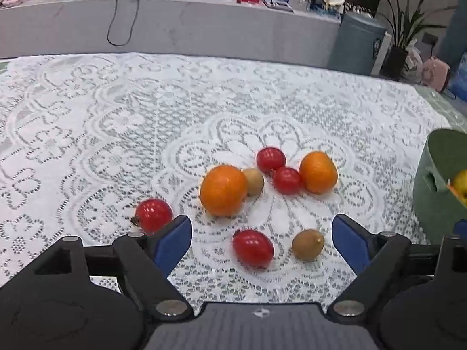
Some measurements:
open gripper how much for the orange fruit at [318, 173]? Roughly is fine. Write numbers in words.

Four centimetres

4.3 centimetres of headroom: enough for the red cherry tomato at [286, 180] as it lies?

Yes

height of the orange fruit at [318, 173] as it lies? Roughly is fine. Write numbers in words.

Four centimetres

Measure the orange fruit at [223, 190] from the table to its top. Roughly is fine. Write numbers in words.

Four centimetres

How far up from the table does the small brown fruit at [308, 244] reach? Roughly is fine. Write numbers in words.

Two centimetres

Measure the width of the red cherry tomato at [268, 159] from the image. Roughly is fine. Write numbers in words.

Three centimetres

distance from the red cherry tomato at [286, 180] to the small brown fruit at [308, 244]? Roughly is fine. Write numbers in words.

Eight centimetres

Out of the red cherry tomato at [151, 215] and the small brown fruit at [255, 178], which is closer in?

The red cherry tomato

